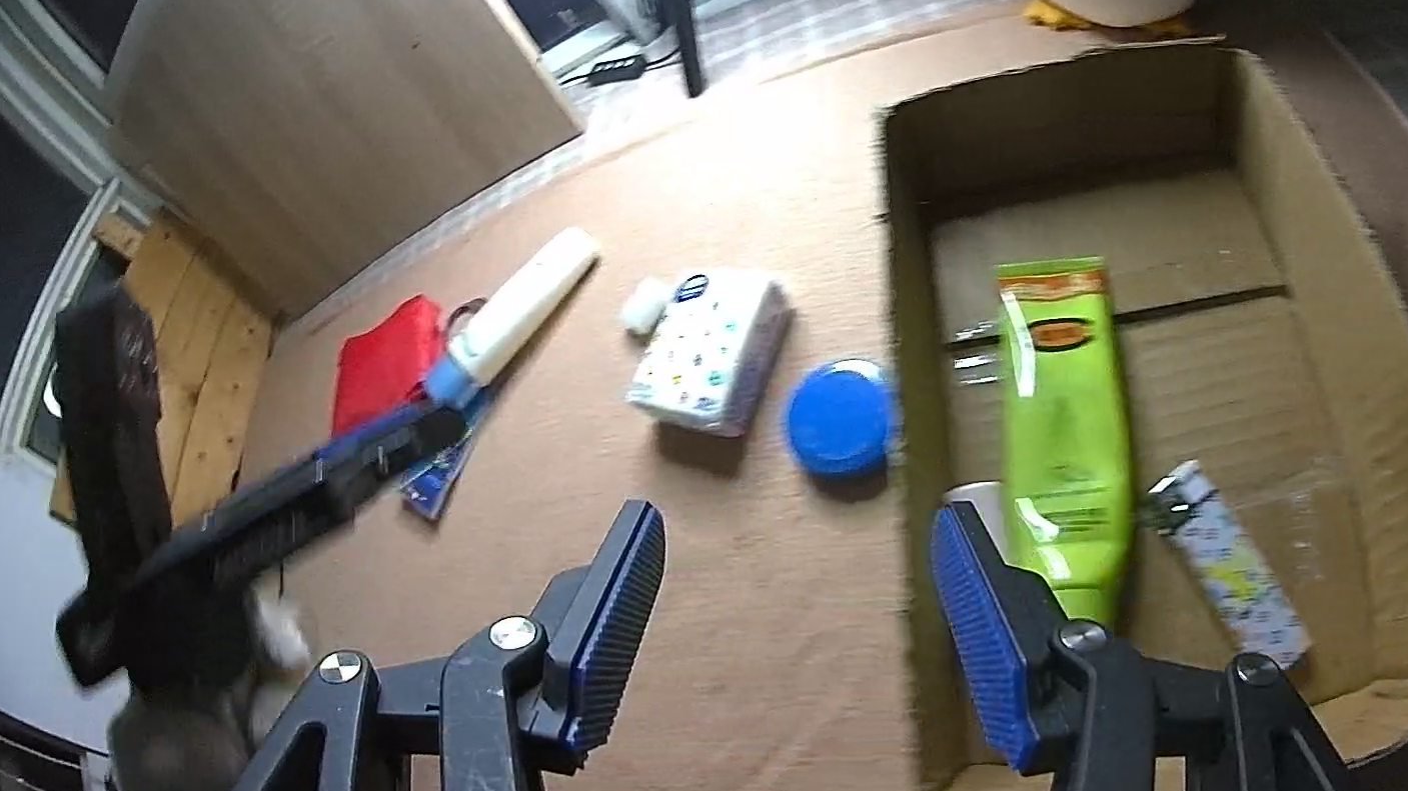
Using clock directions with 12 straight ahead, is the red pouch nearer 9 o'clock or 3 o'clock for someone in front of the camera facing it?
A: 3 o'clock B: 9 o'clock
A: 3 o'clock
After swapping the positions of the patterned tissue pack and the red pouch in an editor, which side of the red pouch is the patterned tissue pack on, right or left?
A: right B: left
B: left
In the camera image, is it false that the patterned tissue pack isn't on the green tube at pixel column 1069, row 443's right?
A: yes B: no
B: no
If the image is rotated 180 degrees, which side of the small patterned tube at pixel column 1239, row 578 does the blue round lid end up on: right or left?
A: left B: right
B: right
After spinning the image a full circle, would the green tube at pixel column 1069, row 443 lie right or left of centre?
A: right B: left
A: right
